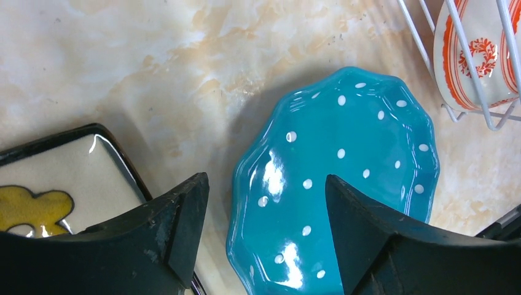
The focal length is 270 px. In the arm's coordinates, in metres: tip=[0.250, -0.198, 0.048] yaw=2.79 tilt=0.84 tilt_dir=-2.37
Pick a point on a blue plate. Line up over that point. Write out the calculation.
Blue plate: pixel (348, 128)
Spot straight below the gripper: (251, 174)
Gap right in the image ≈ 0.082 m
Gap up in the image ≈ 0.027 m
Image right, in the arm's axes = (cos(yaw), sin(yaw)) = (cos(2.79), sin(2.79)) = (-0.939, 0.344)
Image up, in the arm's axes = (-sin(yaw), cos(yaw)) = (-0.344, -0.939)
Move = gap right × image right + gap up × image up = 0.082 × (-0.939, 0.344) + 0.027 × (-0.344, -0.939) = (-0.086, 0.003) m
Target = tip + move = (0.250, -0.198) + (-0.086, 0.003) = (0.164, -0.195) m
Distance to move = √((-0.086)² + 0.003²) = 0.086 m
Already lined up (within 0.02 m)? 0.086 ≥ 0.02, so no
